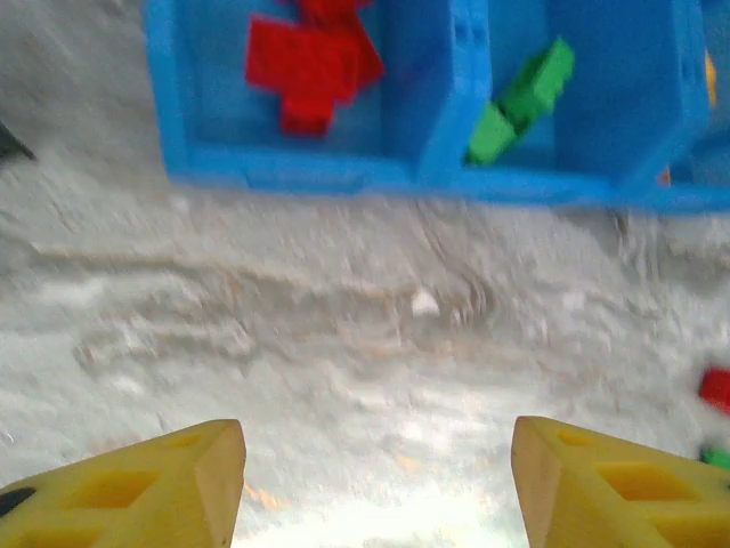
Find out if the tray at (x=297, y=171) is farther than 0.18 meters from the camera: Yes
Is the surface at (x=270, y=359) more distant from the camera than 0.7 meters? No
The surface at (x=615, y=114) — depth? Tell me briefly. About 0.316 meters.
